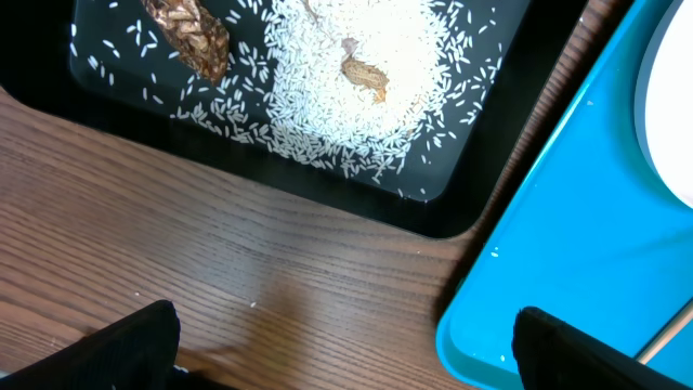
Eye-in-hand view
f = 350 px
The TCP must translate sideways to align with the black tray located at column 39, row 77, by 6.6 in to the left.
Counting only the direction the gripper points, the brown scrap located at column 364, row 75 is ahead of the jaw tips by 5.7 in.
In the pointing direction, the distance still to close between the jaws and the black tray located at column 39, row 77 is 5.0 in.
Before approaching the brown scrap located at column 364, row 75, the arm must first move 0.4 in to the right and 1.8 in up.
I can touch the round pale plate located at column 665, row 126 with my fingertips by moving 7.7 in to the right, 0.6 in up and 5.6 in forward.
